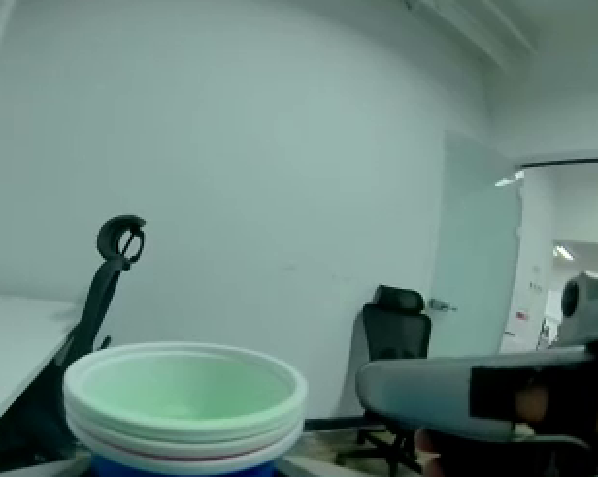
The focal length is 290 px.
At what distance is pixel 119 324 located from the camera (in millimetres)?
1208

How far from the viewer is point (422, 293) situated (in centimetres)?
229.5

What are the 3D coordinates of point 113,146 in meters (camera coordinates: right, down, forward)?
(-0.839, -0.497, 1.254)

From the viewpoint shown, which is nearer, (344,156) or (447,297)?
(344,156)

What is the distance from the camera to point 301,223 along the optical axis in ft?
5.887

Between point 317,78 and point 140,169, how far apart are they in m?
1.252

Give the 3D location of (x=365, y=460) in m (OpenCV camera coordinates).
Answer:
(0.517, 1.306, 1.572)

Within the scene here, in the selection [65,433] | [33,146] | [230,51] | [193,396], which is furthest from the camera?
[230,51]

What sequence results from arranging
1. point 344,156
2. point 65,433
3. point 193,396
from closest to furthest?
point 193,396 < point 65,433 < point 344,156

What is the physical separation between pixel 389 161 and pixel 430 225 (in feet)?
1.883

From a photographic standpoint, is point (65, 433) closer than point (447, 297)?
Yes

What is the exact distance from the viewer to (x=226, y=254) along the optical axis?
154.1 centimetres

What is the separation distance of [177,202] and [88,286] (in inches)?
24.12

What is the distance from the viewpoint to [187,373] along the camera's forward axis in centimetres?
8.6

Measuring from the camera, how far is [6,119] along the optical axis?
95.6cm

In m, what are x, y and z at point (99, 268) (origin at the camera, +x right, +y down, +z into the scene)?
(-0.517, 0.058, 0.662)

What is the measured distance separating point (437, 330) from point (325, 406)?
110.6cm

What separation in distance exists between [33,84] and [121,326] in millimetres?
1322

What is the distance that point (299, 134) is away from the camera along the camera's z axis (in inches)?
71.82

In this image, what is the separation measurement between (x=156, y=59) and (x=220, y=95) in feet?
1.280

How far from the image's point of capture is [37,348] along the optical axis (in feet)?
1.611

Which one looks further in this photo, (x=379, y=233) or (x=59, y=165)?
(x=379, y=233)

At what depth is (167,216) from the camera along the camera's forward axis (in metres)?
1.384
